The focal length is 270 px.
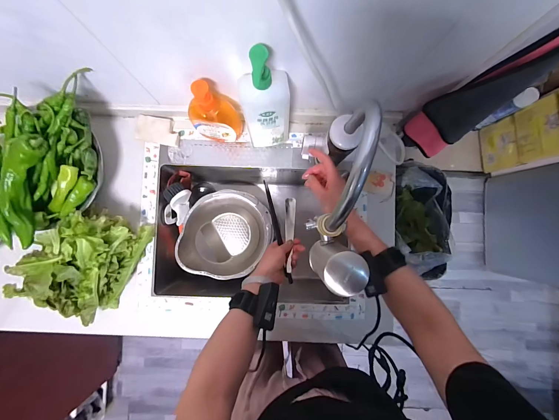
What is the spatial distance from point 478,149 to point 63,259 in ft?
5.221

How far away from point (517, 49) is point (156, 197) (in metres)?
0.702

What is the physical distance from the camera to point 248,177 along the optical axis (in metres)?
0.826

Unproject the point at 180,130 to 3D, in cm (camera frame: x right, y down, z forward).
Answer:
(-24.0, -19.4, 66.6)

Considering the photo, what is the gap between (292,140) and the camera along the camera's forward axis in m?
0.651

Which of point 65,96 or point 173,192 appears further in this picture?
point 173,192

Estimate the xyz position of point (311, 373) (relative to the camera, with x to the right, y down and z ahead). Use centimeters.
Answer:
(6.4, 32.3, 54.1)

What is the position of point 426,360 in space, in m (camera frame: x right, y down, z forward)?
(0.206, 0.211, 0.386)

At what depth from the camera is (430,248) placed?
2.360 ft

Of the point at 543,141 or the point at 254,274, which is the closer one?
the point at 254,274

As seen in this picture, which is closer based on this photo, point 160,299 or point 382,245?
point 382,245

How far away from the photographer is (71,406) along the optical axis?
1031 millimetres

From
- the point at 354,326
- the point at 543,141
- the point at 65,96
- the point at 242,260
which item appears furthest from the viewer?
the point at 543,141

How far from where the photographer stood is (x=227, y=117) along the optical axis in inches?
23.09

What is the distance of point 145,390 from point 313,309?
1217 mm

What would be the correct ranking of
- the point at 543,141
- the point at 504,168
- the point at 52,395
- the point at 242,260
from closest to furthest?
the point at 242,260, the point at 52,395, the point at 543,141, the point at 504,168

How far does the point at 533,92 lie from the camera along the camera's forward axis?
1.078 m

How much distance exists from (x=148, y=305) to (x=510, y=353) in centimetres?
167.2

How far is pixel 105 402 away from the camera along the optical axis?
1.253 metres

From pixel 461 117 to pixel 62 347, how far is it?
1.374 metres

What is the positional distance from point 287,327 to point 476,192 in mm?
1283

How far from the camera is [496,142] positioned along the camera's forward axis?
124.6cm

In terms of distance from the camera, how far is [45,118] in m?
0.498
